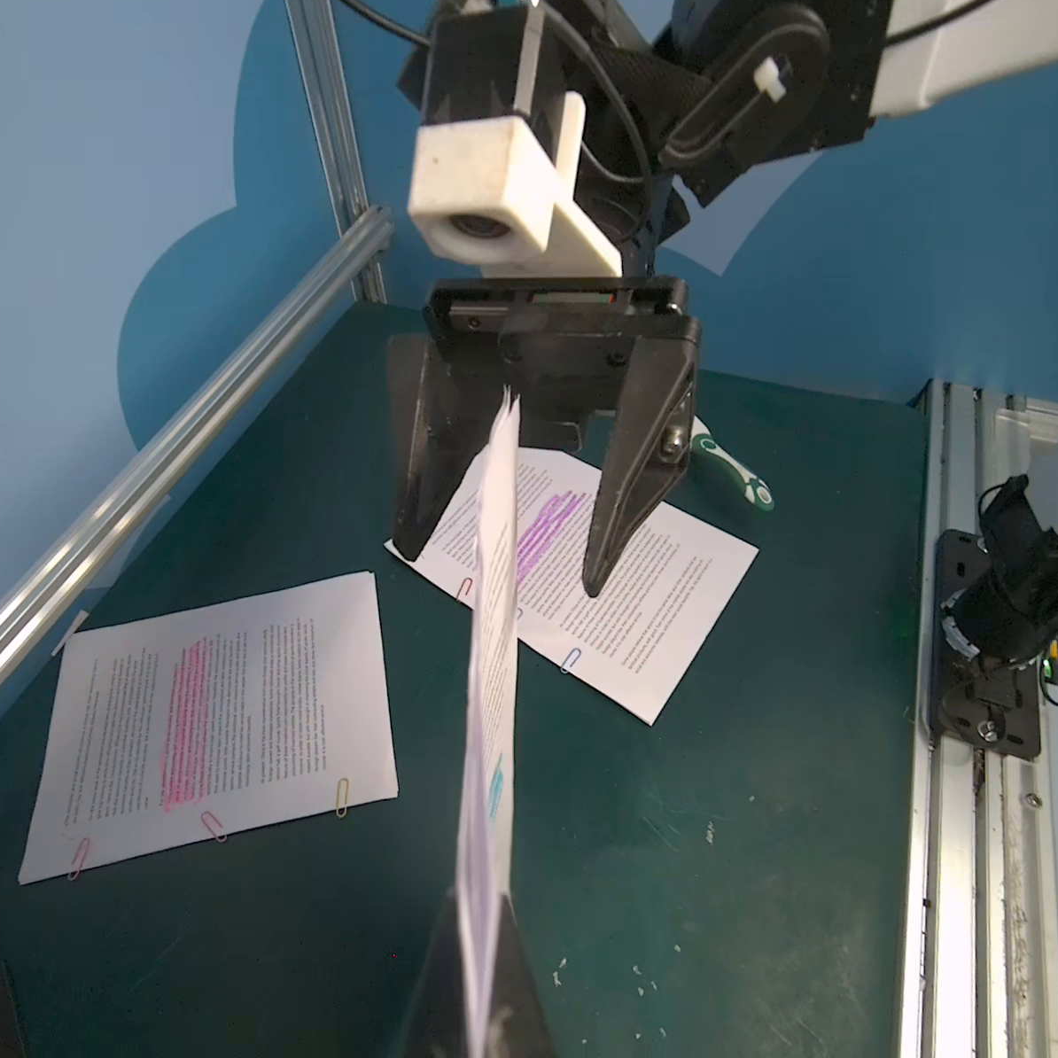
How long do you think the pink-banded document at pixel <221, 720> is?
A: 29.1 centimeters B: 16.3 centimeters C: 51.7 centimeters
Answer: A
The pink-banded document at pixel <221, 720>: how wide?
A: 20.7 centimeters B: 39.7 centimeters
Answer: A
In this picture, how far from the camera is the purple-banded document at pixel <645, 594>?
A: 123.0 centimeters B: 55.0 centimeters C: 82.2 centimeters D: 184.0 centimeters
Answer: B
